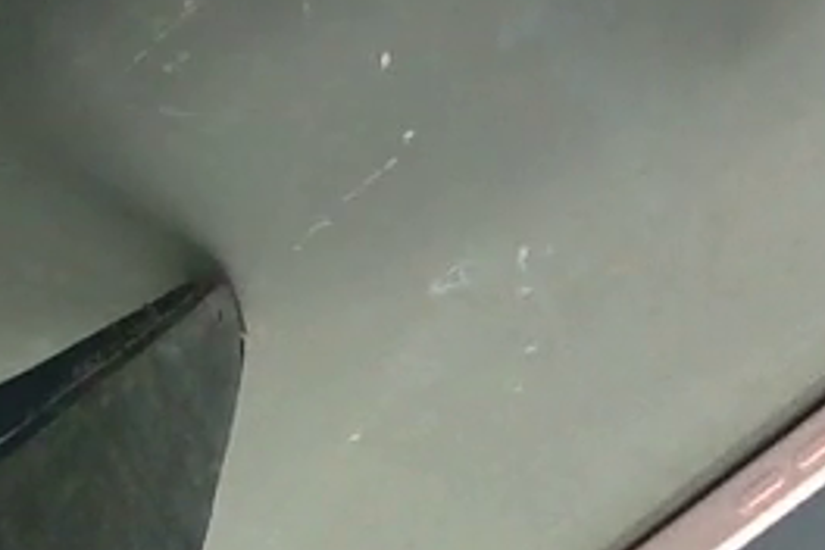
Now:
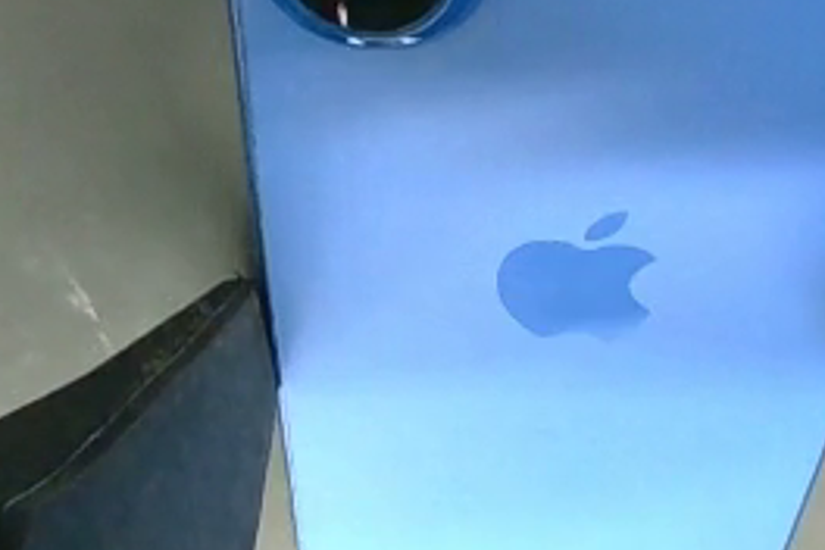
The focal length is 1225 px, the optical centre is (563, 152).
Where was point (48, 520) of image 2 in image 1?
on the gripper
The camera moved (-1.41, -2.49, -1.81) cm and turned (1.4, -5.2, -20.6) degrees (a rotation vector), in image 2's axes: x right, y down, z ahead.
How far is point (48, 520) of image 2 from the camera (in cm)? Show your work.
Match in image 1: it moves with the camera, so can't triangulate
Estimated depth ~ 8.2 cm
